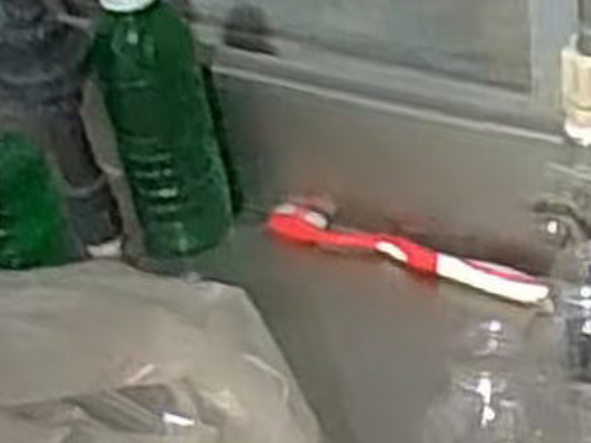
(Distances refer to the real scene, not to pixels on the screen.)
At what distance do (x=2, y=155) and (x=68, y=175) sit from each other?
5.4 cm

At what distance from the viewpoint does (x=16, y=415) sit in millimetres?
672

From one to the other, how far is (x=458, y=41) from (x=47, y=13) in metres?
0.27

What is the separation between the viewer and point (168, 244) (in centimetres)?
83.9

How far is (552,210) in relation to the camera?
1.962ft

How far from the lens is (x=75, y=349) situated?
0.66 metres

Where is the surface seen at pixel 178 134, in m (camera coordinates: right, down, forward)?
(-0.065, -0.049, 0.782)

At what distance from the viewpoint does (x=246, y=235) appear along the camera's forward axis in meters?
0.85

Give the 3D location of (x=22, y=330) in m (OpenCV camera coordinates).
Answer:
(-0.123, 0.049, 0.631)

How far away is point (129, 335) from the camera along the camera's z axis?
668mm

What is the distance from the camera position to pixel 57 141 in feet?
2.60

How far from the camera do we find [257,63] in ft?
2.64

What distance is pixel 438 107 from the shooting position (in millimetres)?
776

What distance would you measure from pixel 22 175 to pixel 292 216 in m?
0.17

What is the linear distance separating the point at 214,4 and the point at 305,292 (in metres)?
0.26

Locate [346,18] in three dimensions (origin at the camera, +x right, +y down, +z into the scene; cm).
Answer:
(3.4, -13.5, 91.9)
